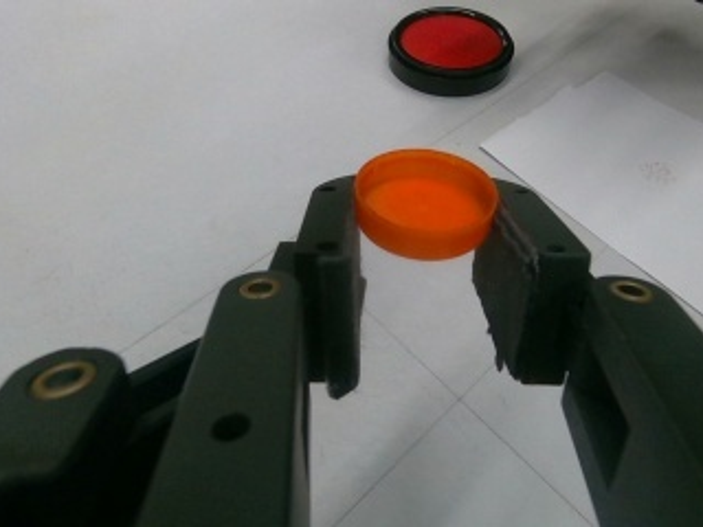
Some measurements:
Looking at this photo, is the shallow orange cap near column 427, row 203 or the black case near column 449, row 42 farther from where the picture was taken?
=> The black case
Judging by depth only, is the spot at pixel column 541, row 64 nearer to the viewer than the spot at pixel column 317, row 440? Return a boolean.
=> False
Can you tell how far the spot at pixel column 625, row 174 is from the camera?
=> 21.2 cm
